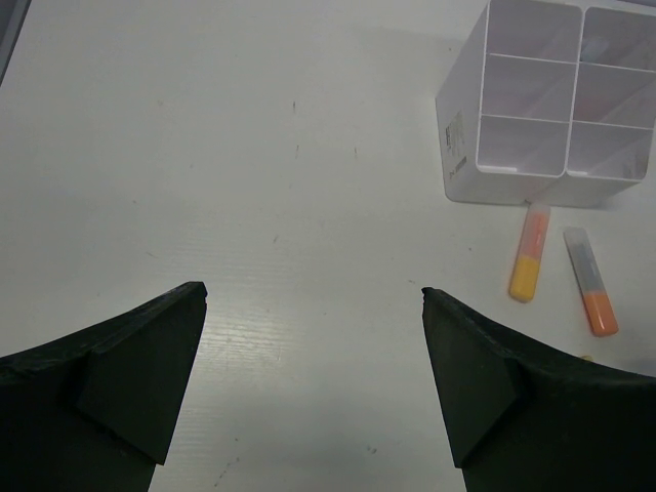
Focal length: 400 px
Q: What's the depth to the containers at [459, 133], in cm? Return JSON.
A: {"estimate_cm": 41}
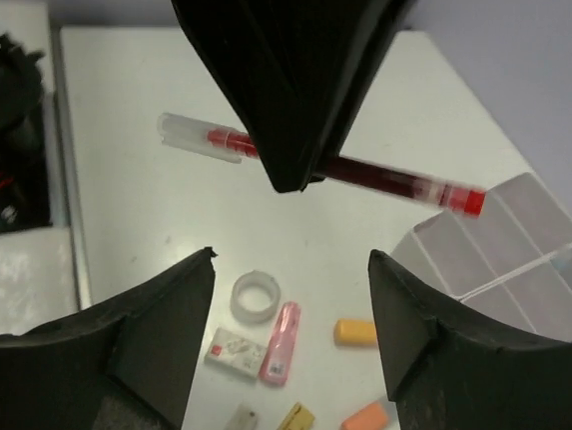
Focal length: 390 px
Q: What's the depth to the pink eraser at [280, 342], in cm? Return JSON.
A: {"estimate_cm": 40}
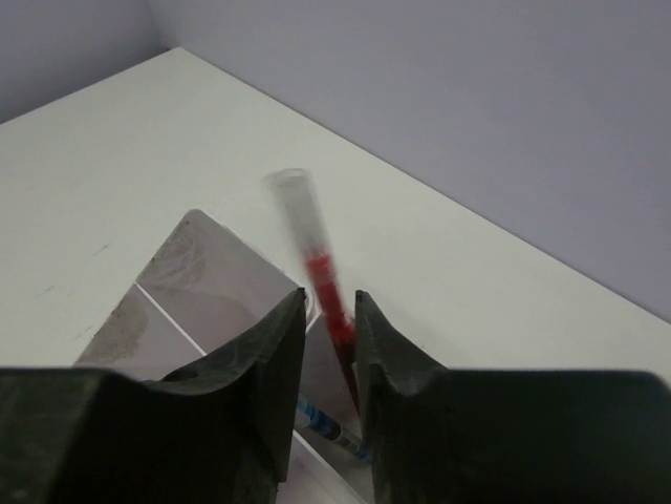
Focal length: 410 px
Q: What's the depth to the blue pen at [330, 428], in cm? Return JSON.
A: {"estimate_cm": 19}
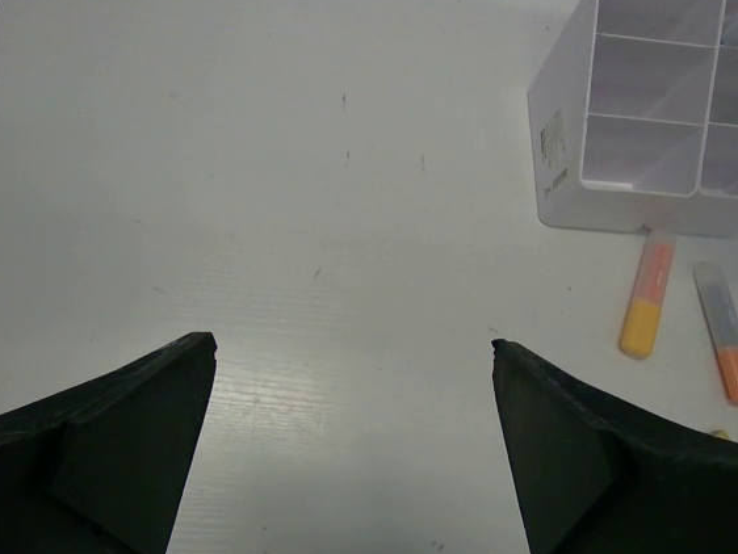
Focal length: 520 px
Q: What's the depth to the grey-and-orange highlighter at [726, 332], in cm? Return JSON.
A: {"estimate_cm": 41}
